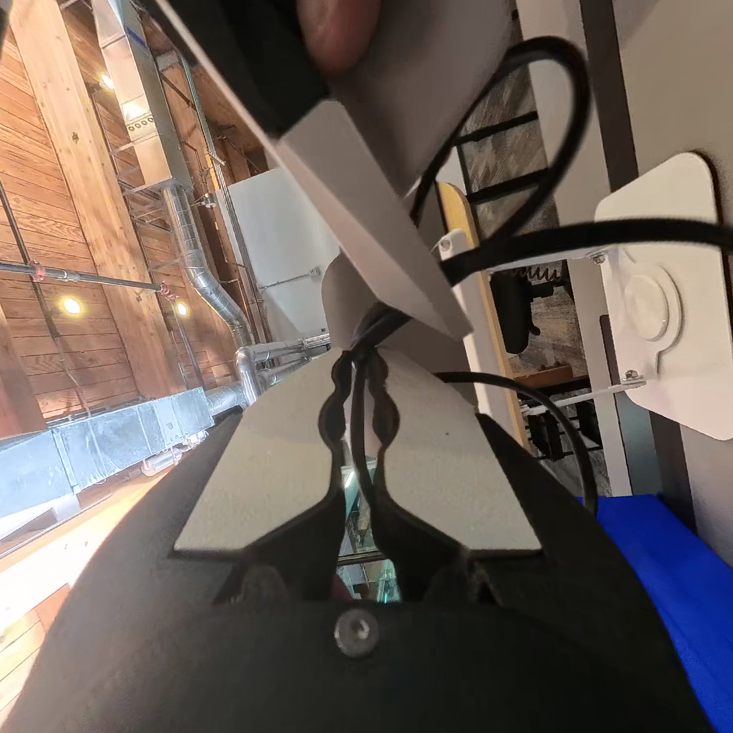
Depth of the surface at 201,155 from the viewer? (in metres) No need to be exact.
4.65 metres
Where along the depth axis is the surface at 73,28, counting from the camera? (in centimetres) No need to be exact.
348 centimetres
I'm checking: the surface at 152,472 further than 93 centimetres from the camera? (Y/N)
Y
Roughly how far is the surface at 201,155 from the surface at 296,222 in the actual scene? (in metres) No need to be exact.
1.43 metres
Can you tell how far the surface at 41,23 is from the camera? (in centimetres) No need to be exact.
286 centimetres
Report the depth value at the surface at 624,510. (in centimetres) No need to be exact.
41 centimetres
